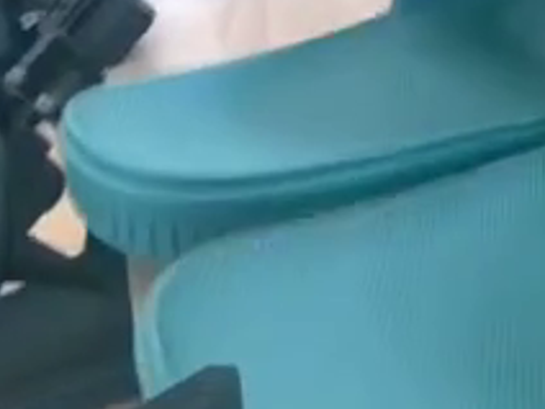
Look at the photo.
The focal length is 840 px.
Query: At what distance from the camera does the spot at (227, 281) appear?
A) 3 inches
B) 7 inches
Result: B) 7 inches
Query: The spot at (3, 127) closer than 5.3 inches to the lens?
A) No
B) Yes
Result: A) No
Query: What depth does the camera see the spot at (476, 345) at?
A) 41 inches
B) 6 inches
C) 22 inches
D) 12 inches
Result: B) 6 inches
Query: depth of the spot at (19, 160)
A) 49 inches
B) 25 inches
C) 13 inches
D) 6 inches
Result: C) 13 inches
